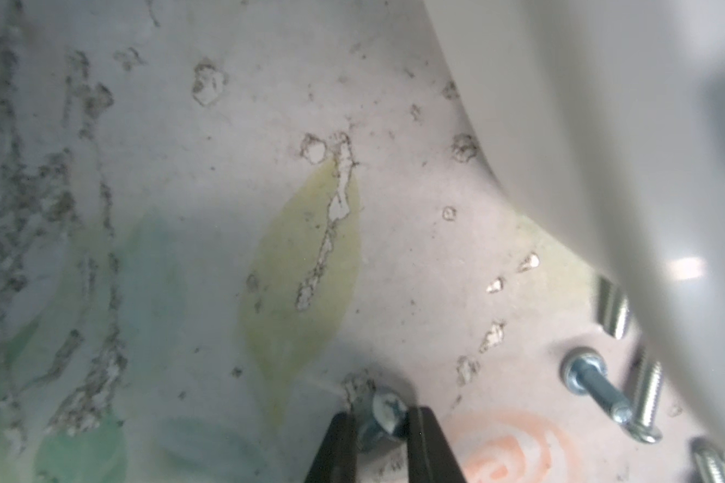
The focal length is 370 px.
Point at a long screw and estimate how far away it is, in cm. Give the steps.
Position in the image: (643, 430)
Edges: (643, 442), (644, 351)
Apparent size = sqrt((644 - 643)^2 + (442 - 351)^2) = 91 px
Actual size ≈ 2.7 cm
Depth = focal length * actual size / apparent size = 370 * 2.7 / 91 = 11.0 cm
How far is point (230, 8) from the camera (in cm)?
7.6
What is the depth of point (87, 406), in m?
0.091
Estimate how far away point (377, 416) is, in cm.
9.6
